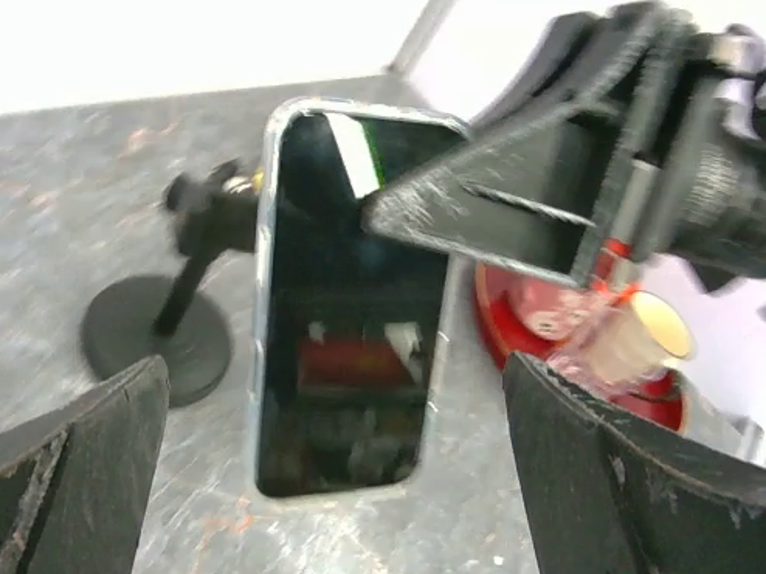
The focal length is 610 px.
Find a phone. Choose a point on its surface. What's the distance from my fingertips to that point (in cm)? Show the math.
Where the fingertips would meet: pixel (337, 368), depth ≈ 14.9 cm
Phone: pixel (346, 297), depth ≈ 21.4 cm
Ahead = object depth - fingertip depth = 21.4 - 14.9 = 6.5 cm
Right of the fingertips ≈ 0.3 cm
Down from the fingertips ≈ -1.7 cm
Distance = sqrt(ahead^2 + right^2 + down^2) = sqrt(6.5^2 + 0.3^2 + (-1.7)^2) = 6.7 cm
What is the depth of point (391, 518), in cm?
46.9
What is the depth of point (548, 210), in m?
0.218
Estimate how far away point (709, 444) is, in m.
0.733
